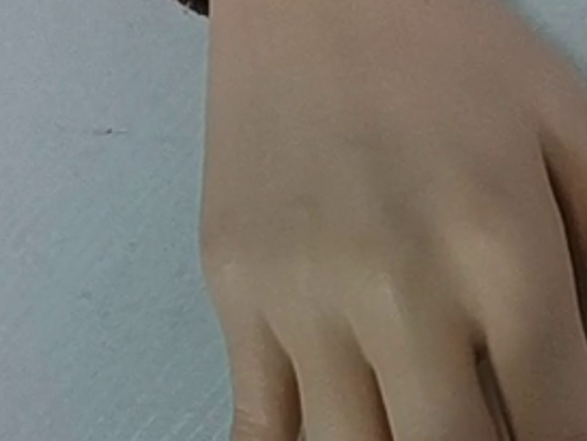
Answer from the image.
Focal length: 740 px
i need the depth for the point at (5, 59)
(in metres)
Its depth is about 0.221 m.
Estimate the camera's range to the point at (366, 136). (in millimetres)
I'd say 132 mm.
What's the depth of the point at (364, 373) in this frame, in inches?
Somewhere near 4.9 in.
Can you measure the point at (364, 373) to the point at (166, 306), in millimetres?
Around 66 mm.
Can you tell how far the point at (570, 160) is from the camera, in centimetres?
About 13.3 cm.
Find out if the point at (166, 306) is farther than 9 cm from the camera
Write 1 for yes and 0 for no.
1
